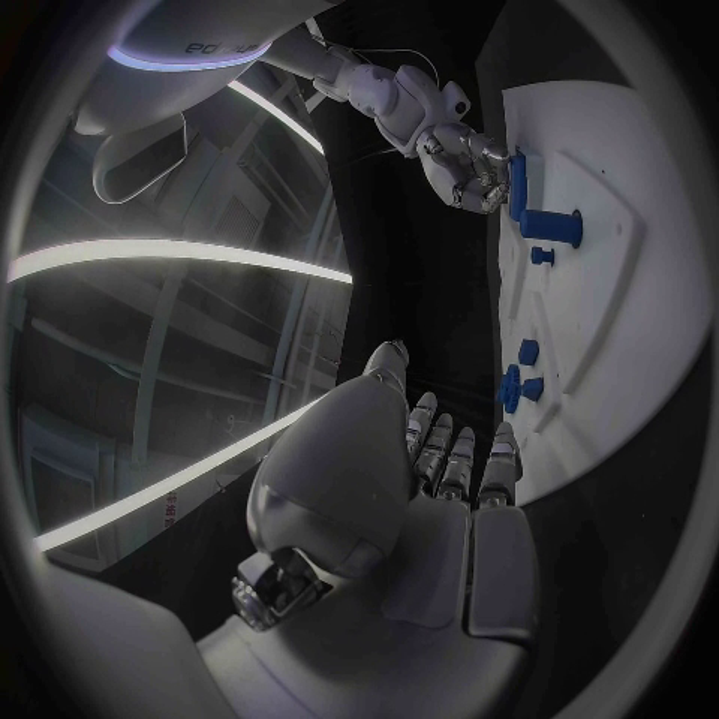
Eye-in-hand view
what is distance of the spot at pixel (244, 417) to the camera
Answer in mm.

2108 mm.

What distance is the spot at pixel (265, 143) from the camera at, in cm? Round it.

Estimated at 201 cm.

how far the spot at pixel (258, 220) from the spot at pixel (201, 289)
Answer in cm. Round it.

approx 106 cm

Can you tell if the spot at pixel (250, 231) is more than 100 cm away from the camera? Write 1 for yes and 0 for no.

1

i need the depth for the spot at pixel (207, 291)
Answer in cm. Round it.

166 cm or so.

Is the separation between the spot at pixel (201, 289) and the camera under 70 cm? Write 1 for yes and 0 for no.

0

